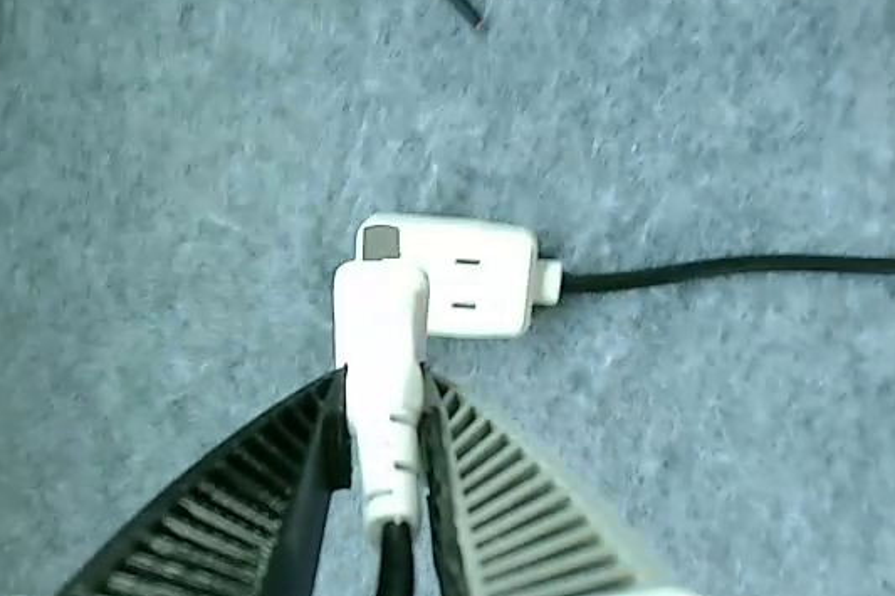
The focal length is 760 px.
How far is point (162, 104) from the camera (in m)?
0.234
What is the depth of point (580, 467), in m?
0.229
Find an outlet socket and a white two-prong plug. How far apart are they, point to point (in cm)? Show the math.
Outlet socket: at (471, 279), depth ≈ 20.4 cm
White two-prong plug: at (378, 345), depth ≈ 12.4 cm
Gap in the image plane ≈ 2.5 cm
Depth gap = 20.4 - 12.4 = 8.0 cm
Distance = √(gap in the image plane² + depth gap²) = √(2.5² + 8.0²) = 8.4 cm
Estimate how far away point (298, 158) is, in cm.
22.8
